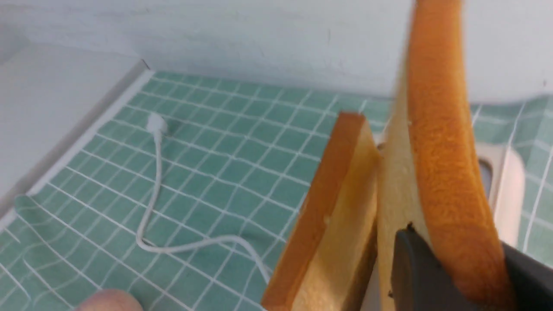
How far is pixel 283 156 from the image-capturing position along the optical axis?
0.569m

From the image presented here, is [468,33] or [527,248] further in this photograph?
[468,33]

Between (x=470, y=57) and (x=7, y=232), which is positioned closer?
(x=470, y=57)

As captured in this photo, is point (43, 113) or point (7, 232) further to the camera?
point (43, 113)

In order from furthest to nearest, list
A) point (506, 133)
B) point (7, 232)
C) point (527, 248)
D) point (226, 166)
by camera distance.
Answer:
point (7, 232), point (226, 166), point (506, 133), point (527, 248)

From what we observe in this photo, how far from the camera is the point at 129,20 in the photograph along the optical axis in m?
0.813

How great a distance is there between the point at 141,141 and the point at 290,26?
14.19 inches

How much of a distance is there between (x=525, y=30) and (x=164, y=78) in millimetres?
711

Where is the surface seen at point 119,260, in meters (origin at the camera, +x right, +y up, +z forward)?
(-0.233, -0.138, 0.555)

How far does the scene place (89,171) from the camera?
743mm

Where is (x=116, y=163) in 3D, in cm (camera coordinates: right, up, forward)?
(-30.9, -0.2, 72.4)

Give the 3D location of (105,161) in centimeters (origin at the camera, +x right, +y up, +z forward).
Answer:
(-34.0, 0.2, 74.6)

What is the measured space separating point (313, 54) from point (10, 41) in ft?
3.658

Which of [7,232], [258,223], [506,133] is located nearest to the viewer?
[506,133]

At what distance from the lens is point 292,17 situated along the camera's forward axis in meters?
0.564

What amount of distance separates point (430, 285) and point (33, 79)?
4.149 ft

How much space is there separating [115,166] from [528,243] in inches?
25.42

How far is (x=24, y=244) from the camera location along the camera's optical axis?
2.164 ft

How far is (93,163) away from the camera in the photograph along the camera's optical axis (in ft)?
2.491

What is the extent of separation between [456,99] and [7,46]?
1.490 meters

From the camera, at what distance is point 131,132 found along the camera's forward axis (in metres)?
0.781

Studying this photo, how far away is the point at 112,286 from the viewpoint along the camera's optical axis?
1.731 ft

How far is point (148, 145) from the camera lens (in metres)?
0.724
